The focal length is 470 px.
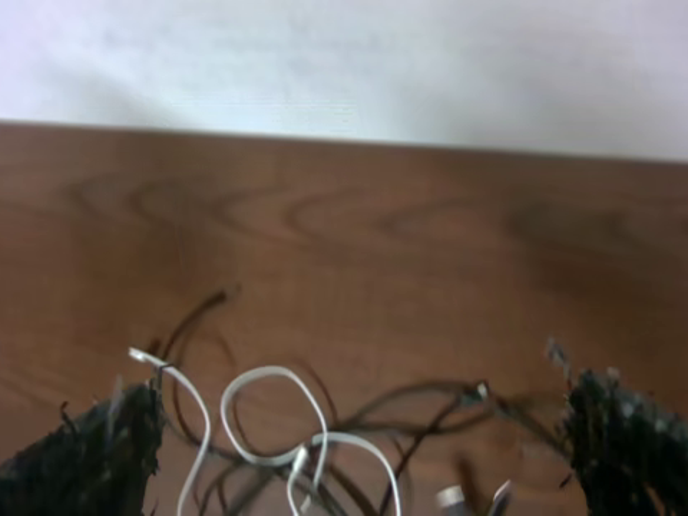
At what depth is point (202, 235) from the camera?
0.54 meters

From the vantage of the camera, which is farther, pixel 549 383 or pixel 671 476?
pixel 549 383

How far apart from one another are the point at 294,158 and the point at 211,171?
0.10 metres

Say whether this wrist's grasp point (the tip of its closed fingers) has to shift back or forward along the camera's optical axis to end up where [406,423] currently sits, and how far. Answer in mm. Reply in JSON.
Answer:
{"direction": "forward", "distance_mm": 326}

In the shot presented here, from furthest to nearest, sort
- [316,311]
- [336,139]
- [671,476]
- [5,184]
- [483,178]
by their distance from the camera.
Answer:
[5,184] > [336,139] > [483,178] > [316,311] > [671,476]

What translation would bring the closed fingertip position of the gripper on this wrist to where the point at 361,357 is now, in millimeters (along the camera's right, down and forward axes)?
(16, 62, 355)

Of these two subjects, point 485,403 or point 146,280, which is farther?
point 146,280

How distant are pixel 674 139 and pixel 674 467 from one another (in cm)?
50.0

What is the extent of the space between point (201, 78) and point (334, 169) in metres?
0.17

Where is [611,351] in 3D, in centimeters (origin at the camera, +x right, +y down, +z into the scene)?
(24.3, 8.5, 41.7)

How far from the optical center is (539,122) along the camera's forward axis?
0.47 meters

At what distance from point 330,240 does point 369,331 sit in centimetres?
11.1

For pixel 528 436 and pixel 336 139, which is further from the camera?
pixel 336 139

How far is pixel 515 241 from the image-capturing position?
0.47 meters

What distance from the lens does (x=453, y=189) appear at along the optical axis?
0.51m

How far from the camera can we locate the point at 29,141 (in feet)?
2.10

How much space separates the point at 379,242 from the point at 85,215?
36.4 centimetres

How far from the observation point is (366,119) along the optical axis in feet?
1.69

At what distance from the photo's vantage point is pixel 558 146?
49.5 cm

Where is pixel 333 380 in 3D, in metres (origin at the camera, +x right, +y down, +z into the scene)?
(-0.010, 0.117, 0.446)

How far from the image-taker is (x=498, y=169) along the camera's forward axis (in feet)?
1.67

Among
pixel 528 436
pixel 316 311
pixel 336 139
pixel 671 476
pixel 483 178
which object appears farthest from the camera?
pixel 336 139

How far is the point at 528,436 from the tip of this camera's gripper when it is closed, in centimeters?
36.4

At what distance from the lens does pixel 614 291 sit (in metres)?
0.44

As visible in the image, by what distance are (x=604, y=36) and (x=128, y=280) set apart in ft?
1.71

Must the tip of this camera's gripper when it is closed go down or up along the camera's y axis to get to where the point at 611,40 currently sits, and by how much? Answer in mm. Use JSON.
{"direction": "up", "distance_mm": 209}

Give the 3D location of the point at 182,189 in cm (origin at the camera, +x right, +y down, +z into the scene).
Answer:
(-19.5, -8.2, 56.5)
